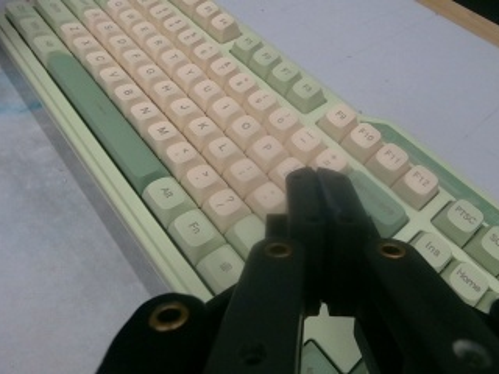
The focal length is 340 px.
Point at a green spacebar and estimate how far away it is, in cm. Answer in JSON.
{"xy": [141, 167], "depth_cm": 16.7}
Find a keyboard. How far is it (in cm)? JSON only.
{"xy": [194, 116], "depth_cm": 19.2}
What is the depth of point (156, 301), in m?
0.062
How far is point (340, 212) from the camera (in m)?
0.083
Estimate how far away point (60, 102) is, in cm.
19.5
